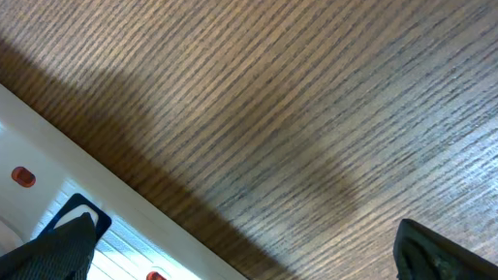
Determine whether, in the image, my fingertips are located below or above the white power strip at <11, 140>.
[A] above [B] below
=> [B]
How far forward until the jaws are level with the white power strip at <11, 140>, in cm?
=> 1.9 cm
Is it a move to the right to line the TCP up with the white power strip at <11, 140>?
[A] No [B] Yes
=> [A]
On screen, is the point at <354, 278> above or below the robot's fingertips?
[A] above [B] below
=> [B]
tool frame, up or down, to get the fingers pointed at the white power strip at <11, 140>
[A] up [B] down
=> [A]
